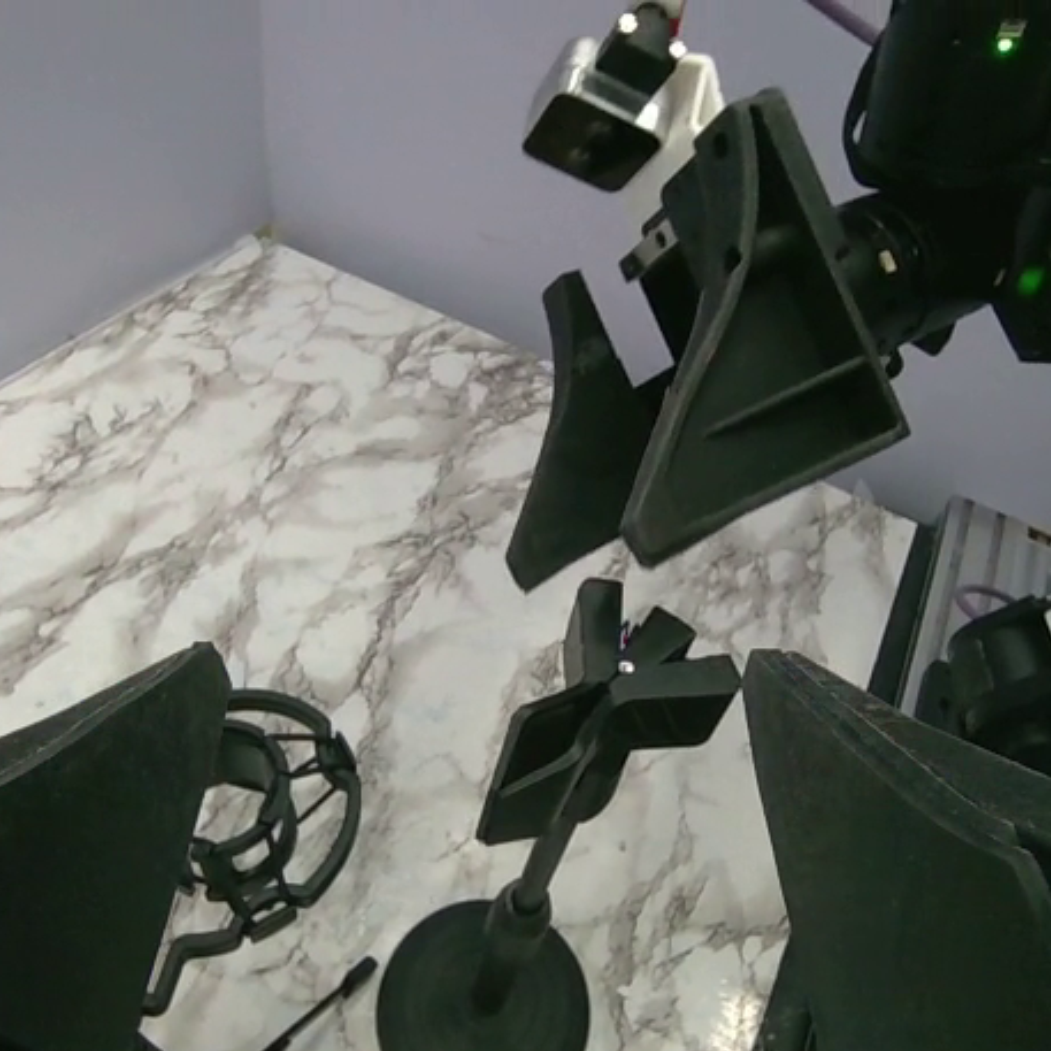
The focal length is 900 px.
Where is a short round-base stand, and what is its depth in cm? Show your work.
Pixel: (484, 994)
Edges: (380, 993), (587, 993)
Apparent size = 587 - 380 = 207 px
Physical size ≈ 10.7 cm
Depth = focal length · physical size / apparent size = 900 · 10.7 / 207 = 46.5 cm
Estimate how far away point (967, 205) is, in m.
0.305
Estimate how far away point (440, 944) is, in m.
0.472
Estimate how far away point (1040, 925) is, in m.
0.066
